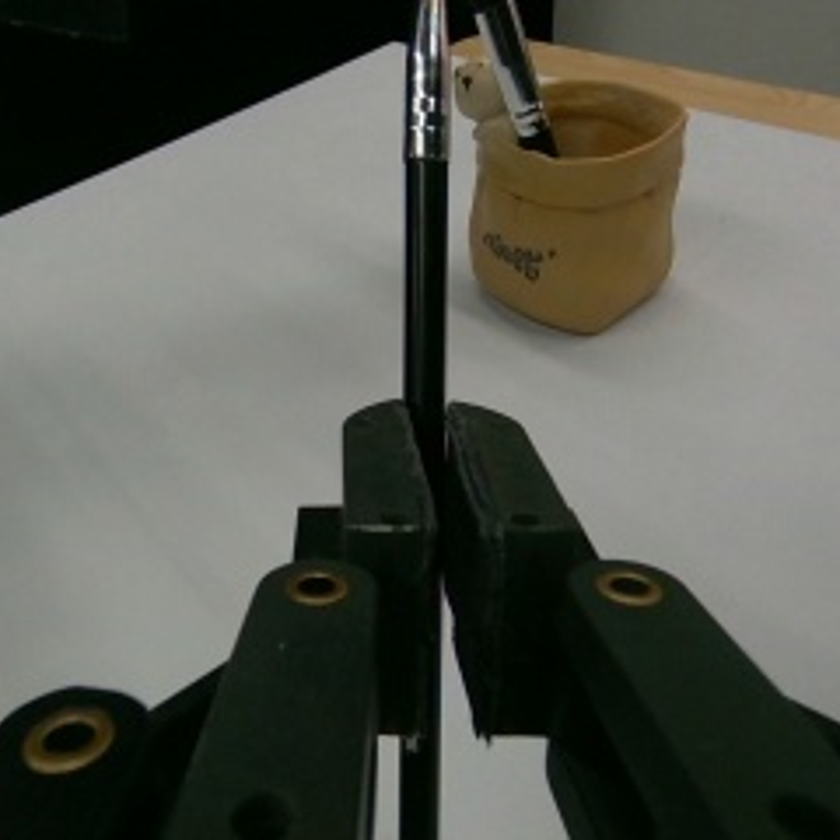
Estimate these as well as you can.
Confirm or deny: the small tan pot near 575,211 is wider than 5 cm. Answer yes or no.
Yes.
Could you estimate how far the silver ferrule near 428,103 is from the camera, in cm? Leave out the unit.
8
